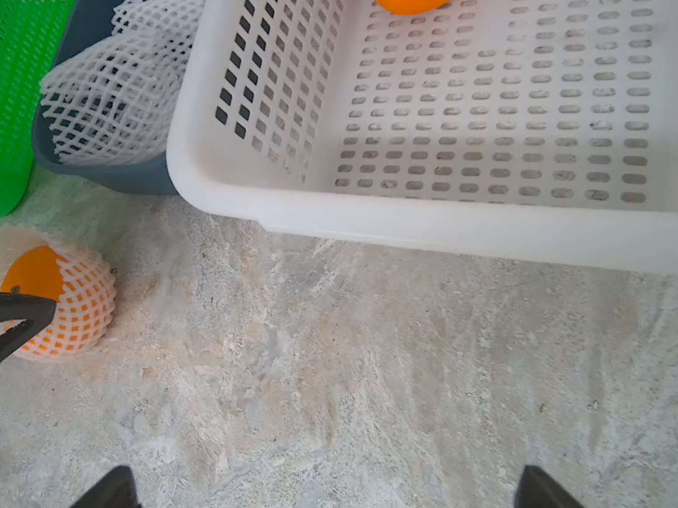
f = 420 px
lateral offset of the white basket at (664, 82) from the gripper fingers?
Answer: 182 millimeters right
In the wrist-mounted camera's frame, is an up or a down shift needed to point at the white basket at (664, 82)?
Answer: up
Moving forward 430 millimeters along where it's aimed, does the hand stay short of the white basket at (664, 82)? (yes/no)
Answer: no
